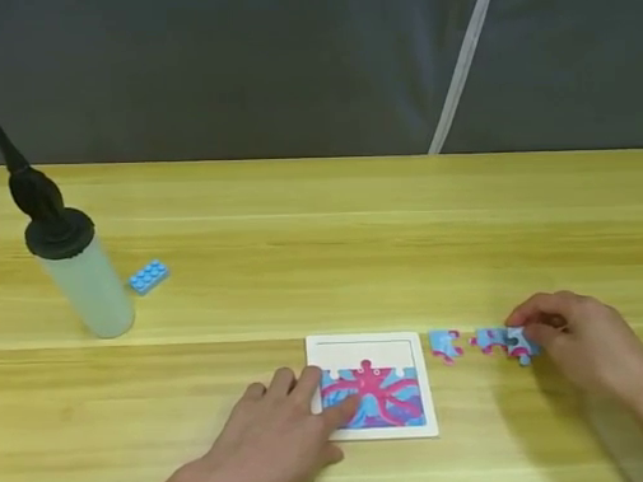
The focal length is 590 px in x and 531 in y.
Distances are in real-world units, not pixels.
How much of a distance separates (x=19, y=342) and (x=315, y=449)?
12.61 inches

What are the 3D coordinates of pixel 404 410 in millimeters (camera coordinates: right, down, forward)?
(72, 166, 526)

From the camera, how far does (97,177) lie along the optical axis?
680 millimetres

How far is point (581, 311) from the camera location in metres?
0.488

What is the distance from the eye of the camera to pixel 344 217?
0.650 m

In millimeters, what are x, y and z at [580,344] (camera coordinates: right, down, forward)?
(202, 91, 476)

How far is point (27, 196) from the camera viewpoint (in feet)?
1.273

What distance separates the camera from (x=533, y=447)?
1.679 feet

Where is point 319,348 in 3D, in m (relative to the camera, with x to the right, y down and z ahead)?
(-0.002, 0.113, 0.562)

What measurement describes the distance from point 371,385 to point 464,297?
14.1 centimetres

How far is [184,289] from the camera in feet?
1.949

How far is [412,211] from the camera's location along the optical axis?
26.00 inches

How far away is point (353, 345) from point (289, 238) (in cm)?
14.6

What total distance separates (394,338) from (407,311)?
1.35 inches

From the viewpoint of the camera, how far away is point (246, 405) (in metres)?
0.451

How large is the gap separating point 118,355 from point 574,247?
482 mm

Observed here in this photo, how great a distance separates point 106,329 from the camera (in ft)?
1.849
